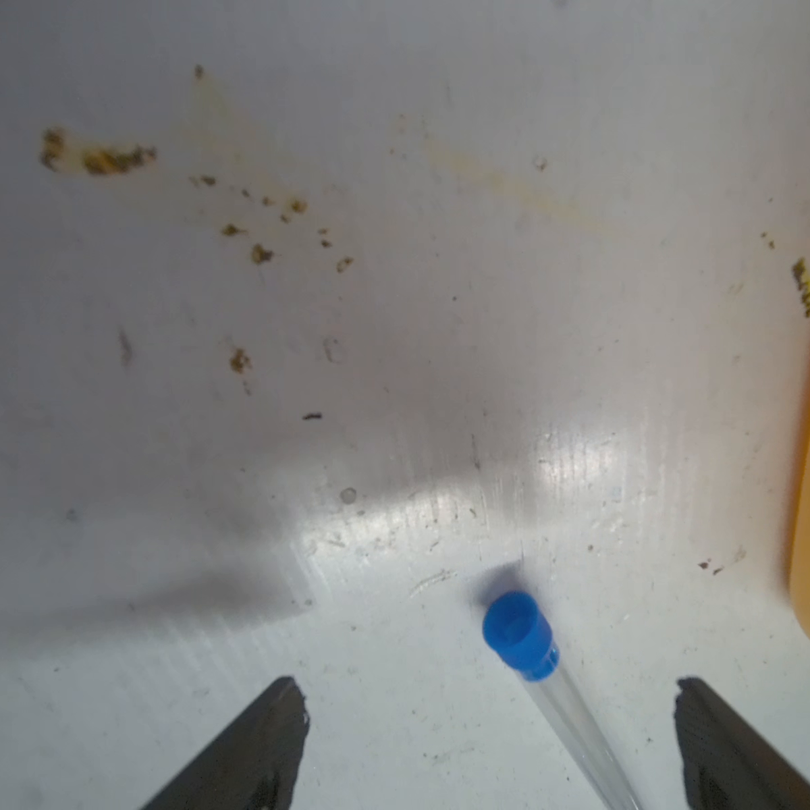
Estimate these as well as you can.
Could you tell me whether the blue cap would fit into a gap 1.3 in wide? yes
Report the depth value at the blue cap. No need to be exact. about 5 in
